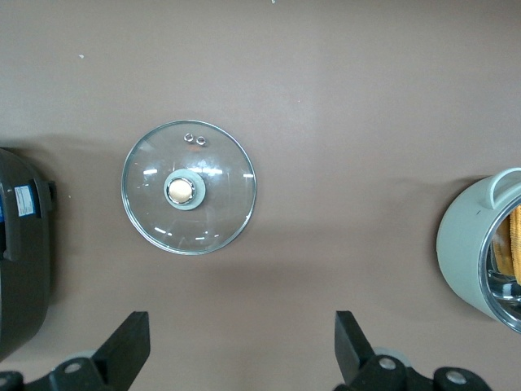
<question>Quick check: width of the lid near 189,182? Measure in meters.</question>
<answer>About 0.236 meters across.</answer>
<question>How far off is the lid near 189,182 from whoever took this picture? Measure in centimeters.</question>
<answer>50.5 centimeters, roughly.</answer>
